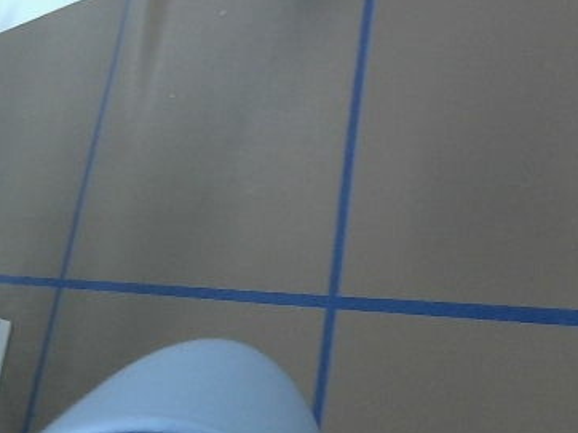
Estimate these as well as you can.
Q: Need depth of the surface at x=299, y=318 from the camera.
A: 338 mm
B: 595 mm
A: B: 595 mm
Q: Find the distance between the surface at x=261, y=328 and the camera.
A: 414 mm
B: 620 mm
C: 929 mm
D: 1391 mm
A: B: 620 mm
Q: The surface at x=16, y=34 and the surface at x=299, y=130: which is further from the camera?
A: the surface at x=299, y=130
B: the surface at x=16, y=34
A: B: the surface at x=16, y=34
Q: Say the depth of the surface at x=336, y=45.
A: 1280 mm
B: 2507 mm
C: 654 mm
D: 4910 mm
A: C: 654 mm
